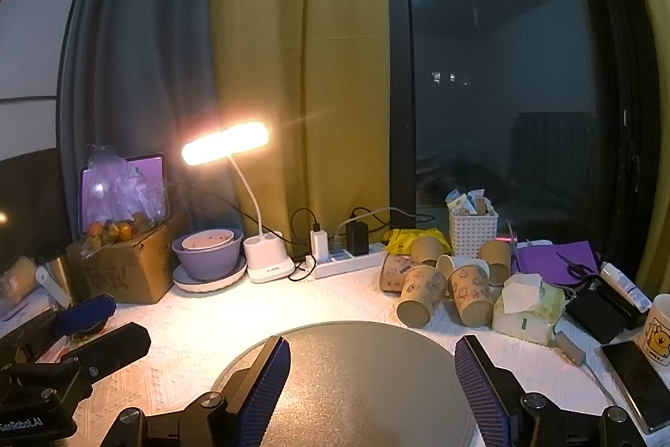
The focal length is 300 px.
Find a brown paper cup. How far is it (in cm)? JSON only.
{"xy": [424, 287], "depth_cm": 45.1}
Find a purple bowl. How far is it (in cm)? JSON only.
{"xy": [206, 265], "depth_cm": 55.1}
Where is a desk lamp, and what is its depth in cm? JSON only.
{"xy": [268, 263], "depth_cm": 64.3}
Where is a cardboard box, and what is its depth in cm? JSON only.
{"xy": [132, 269], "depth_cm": 45.5}
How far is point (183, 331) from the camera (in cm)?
42.9
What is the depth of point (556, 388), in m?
0.297
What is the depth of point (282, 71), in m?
0.509
